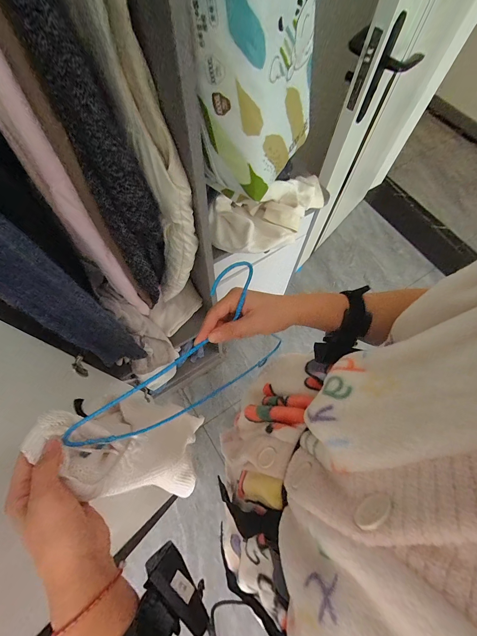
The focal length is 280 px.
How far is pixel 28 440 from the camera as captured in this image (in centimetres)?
27.2

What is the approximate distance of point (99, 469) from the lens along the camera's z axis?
0.980 ft

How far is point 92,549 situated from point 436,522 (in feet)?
0.856

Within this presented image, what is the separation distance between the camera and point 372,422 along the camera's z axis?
0.200m

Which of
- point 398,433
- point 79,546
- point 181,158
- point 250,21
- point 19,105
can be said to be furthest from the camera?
point 181,158

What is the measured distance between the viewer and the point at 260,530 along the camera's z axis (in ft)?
1.010

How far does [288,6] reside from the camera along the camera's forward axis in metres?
0.290

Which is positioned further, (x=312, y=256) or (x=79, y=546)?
(x=312, y=256)

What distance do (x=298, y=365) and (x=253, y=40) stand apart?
1.308 ft

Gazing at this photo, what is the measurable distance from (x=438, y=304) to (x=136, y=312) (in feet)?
1.921

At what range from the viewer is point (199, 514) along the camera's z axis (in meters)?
1.141

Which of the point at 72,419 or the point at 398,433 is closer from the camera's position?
the point at 398,433

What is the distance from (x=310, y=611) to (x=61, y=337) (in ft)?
1.795

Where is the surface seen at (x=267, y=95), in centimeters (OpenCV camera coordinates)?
(3.6, -27.4, 34.0)

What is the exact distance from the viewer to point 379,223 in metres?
1.736

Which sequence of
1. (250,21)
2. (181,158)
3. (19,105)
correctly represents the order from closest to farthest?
(250,21)
(19,105)
(181,158)

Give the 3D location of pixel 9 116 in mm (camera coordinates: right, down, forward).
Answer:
(-253, -224, 307)

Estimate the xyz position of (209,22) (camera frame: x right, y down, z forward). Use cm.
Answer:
(-2.9, -29.6, 27.7)

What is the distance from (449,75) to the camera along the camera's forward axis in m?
1.552

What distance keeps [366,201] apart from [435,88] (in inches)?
26.13

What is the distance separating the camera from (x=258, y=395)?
1.513 feet

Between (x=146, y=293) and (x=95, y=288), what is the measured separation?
11.2cm

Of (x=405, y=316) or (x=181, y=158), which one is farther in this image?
(x=181, y=158)
